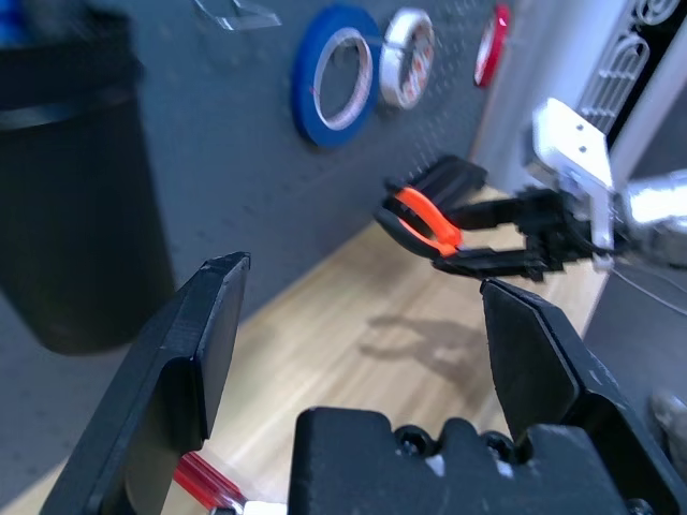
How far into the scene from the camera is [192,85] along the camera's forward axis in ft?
0.846

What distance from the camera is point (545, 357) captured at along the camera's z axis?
0.092m

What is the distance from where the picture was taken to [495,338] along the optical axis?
115 mm

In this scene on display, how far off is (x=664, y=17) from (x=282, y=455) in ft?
3.856

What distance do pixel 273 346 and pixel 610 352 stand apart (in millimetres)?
1072

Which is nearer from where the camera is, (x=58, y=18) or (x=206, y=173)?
(x=58, y=18)

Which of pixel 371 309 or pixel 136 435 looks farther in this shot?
pixel 371 309

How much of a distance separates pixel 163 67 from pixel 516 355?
0.780 ft

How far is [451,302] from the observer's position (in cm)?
49.5

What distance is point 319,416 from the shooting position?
64 mm

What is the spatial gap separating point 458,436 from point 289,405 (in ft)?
1.125

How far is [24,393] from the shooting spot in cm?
25.5

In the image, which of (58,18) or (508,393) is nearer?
(508,393)

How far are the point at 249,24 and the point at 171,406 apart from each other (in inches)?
10.53

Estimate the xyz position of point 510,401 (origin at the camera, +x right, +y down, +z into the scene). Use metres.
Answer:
(0.042, 0.035, 0.105)

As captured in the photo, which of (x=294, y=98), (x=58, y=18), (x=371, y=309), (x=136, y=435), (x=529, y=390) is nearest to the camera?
(x=136, y=435)

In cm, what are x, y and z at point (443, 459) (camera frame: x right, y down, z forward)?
(1.4, 2.8, 6.0)

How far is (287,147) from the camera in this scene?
0.361 meters

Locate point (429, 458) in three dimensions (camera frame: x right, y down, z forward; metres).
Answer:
(0.012, 0.028, 0.060)

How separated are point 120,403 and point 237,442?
0.322 m

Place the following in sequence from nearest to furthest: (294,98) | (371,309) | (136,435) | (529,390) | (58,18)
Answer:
(136,435), (529,390), (58,18), (294,98), (371,309)

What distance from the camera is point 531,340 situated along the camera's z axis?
9.8 centimetres

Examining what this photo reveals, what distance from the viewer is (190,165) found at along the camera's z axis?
282mm
